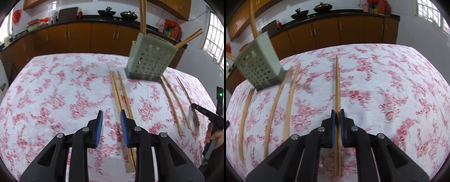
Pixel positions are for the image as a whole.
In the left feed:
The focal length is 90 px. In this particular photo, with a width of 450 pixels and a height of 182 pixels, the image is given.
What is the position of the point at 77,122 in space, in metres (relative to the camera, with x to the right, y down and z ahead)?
(-0.065, 0.061, 0.148)

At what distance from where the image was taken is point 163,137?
6.2 cm

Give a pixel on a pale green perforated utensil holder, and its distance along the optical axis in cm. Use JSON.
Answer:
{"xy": [150, 59], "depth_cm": 21.2}

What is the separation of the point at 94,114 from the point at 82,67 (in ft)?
0.554

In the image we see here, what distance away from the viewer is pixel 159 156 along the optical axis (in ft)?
0.165

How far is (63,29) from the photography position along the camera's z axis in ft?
3.003

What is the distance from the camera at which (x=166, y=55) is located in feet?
0.656

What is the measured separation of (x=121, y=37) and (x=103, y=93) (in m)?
1.271

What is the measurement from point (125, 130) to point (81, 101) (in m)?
0.130

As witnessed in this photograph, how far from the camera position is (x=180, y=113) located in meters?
0.197

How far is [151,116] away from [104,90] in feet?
0.433

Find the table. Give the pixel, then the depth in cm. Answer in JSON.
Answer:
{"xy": [56, 84], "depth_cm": 20.1}

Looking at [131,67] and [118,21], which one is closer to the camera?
[131,67]

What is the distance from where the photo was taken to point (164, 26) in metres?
1.270

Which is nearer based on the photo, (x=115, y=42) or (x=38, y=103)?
(x=38, y=103)

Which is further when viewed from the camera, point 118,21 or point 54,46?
point 54,46

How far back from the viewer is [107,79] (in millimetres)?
243

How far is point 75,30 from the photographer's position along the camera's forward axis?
972 millimetres

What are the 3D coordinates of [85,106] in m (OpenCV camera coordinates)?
(-0.055, 0.033, 0.175)
